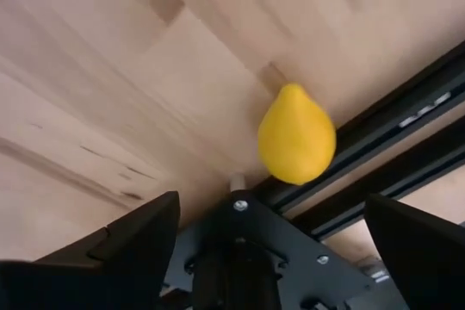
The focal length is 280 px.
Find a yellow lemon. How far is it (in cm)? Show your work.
Pixel: (297, 133)
Opposite edges: (268, 110), (323, 170)
Span in the image = sqrt((323 - 268)^2 + (170 - 110)^2) = 81 px
True span ≈ 4.5 cm
Depth = focal length * true span / span in the image = 280 * 4.5 / 81 = 15.6 cm
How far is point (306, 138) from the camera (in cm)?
14.8
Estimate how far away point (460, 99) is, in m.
0.16
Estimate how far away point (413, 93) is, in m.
0.16
